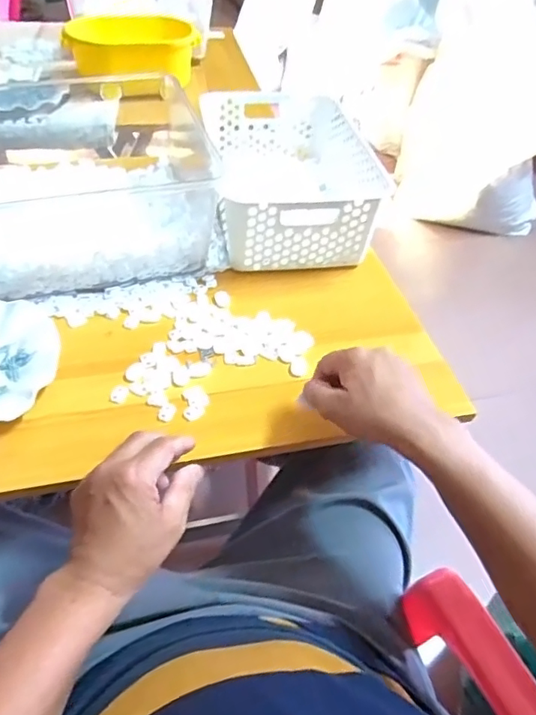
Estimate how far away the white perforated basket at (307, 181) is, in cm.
75.9
